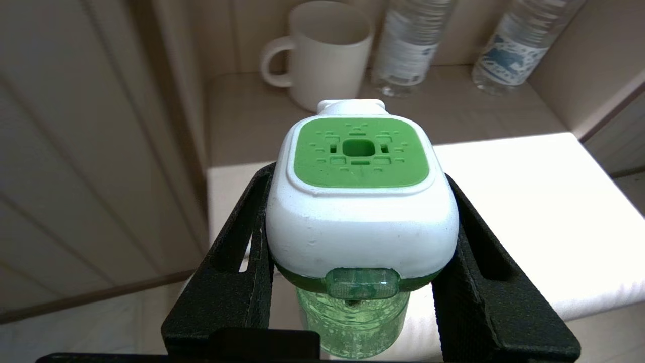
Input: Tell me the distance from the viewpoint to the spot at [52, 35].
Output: Around 365 mm
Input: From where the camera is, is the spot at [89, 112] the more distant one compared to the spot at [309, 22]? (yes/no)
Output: Yes
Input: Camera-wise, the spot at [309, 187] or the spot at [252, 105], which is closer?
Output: The spot at [309, 187]
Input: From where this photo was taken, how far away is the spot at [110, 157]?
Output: Around 526 mm
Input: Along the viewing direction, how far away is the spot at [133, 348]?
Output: Around 866 mm
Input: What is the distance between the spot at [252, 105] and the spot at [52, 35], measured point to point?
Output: Around 232 mm
